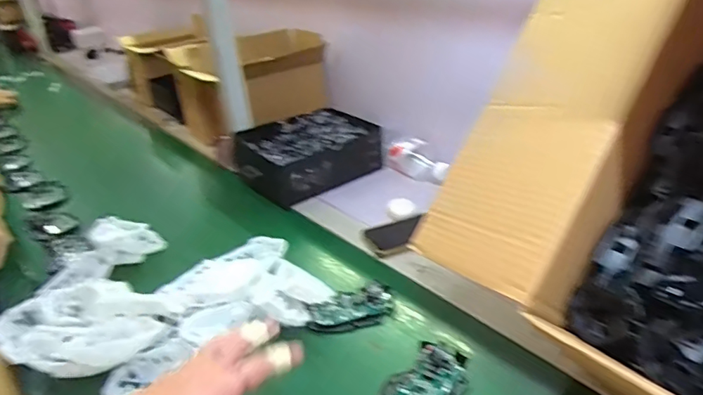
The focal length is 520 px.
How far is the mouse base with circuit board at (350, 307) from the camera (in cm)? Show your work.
Edges: (306, 326), (393, 297)
Physical span ~ 11.7 cm
Apparent span = sqrt((393 - 306)**2 + (326 - 297)**2) = 92 px
Distance from the camera = focal length * physical span / apparent span = 520 * 11.7 / 92 = 66.1 cm
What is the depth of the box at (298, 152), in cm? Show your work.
Edges: (238, 174), (382, 132)
Physical span ~ 29.1 cm
Apparent span = sqrt((382 - 238)**2 + (174 - 132)**2) = 150 px
Distance from the camera = focal length * physical span / apparent span = 520 * 29.1 / 150 = 100.9 cm
